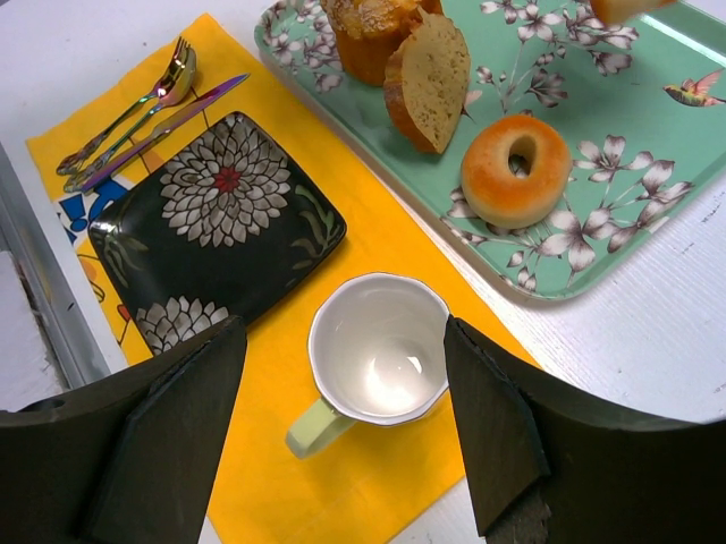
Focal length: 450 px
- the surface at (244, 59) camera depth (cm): 49
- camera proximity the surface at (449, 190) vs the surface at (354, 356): surface at (354, 356)
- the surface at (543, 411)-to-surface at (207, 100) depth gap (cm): 41
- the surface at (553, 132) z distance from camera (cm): 35
